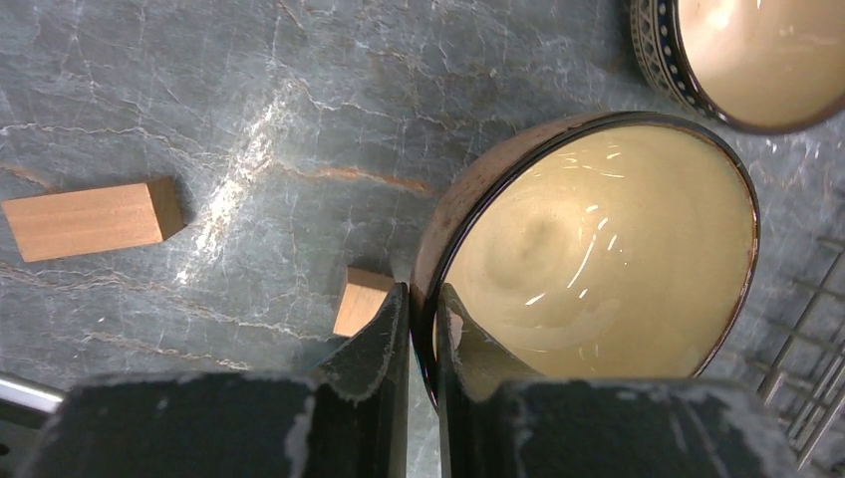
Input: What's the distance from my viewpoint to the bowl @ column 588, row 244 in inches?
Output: 8 inches
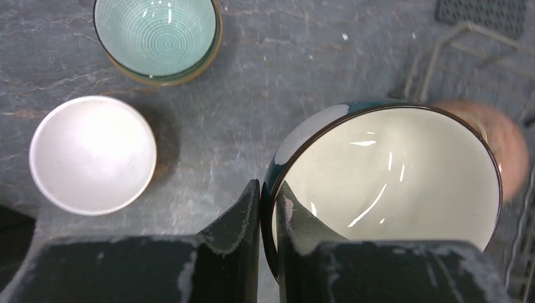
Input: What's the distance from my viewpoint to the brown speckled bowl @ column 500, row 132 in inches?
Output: 10 inches
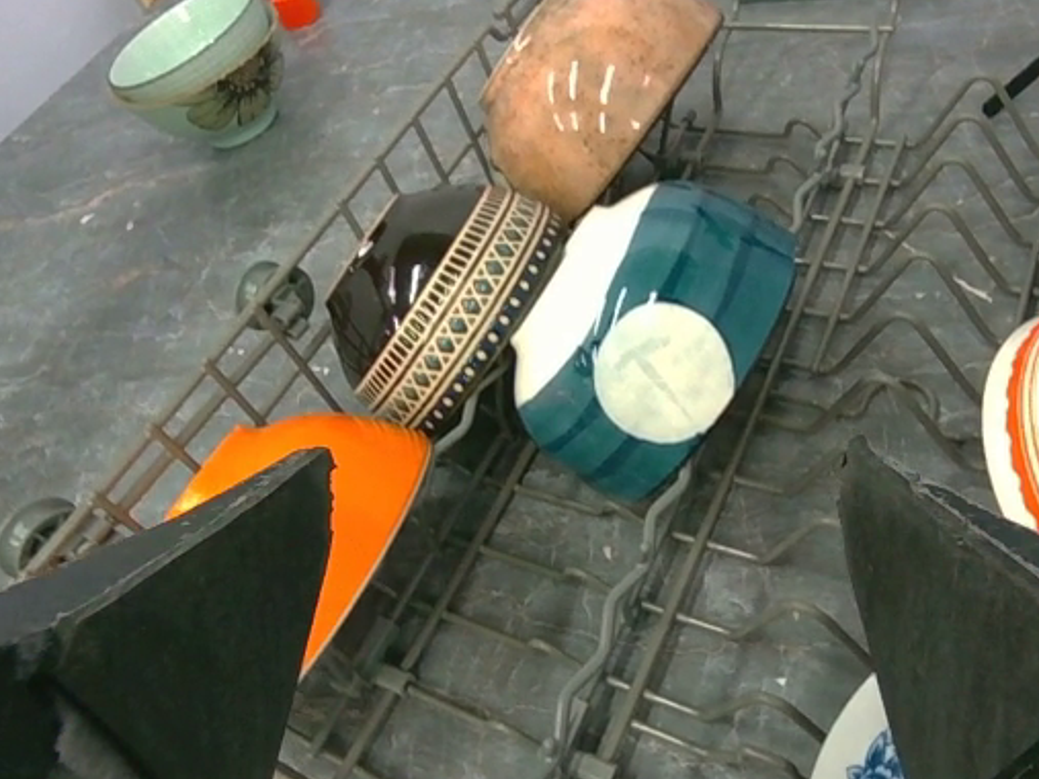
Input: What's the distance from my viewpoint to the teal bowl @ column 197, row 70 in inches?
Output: 21 inches
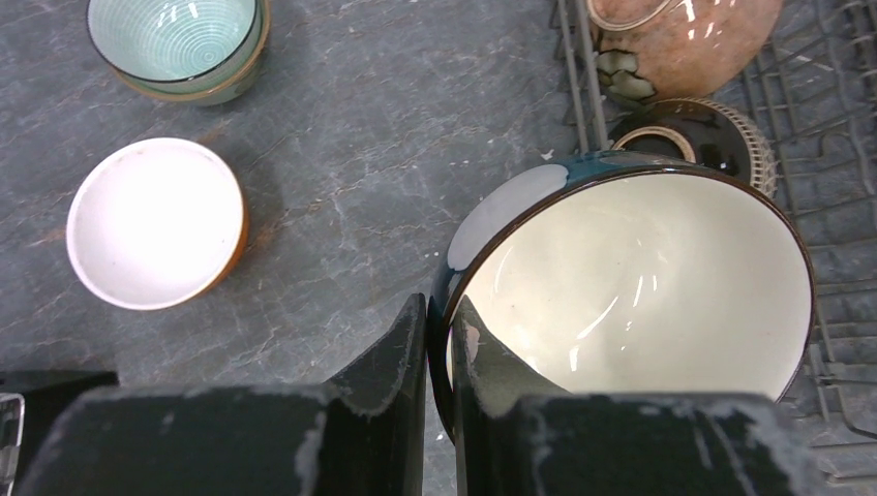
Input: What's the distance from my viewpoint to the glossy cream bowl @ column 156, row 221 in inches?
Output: 12 inches
